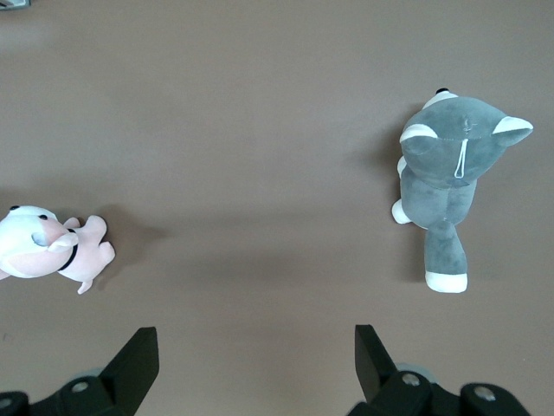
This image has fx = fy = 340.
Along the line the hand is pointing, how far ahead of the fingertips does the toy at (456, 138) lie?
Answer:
23.3 cm
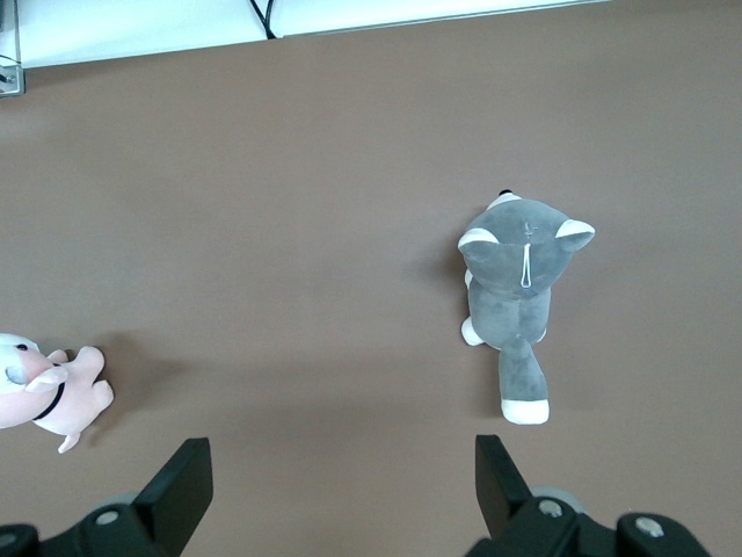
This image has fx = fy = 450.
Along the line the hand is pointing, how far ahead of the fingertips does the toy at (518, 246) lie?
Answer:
31.2 cm
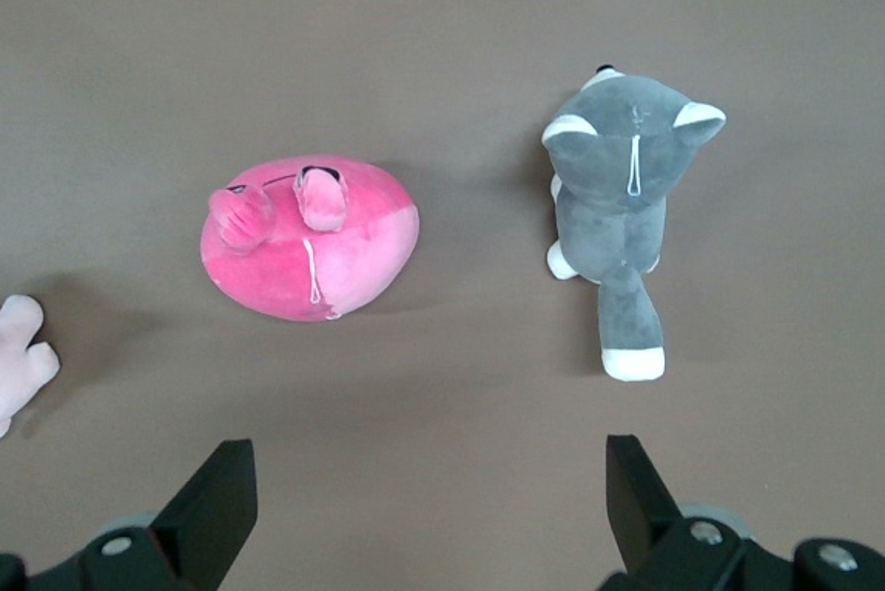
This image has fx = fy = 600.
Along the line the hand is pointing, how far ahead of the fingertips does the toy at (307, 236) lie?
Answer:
29.8 cm
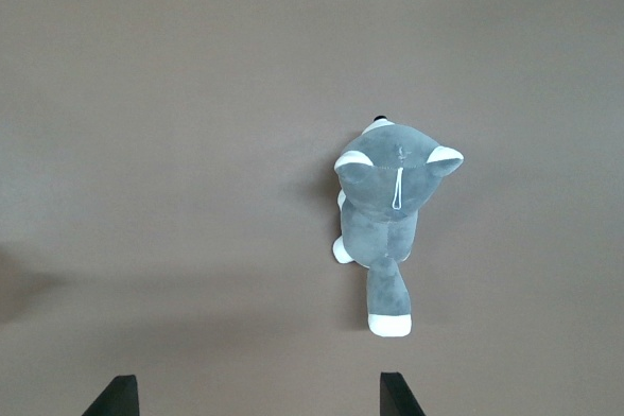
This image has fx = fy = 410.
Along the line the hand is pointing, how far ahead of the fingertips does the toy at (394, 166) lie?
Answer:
29.4 cm
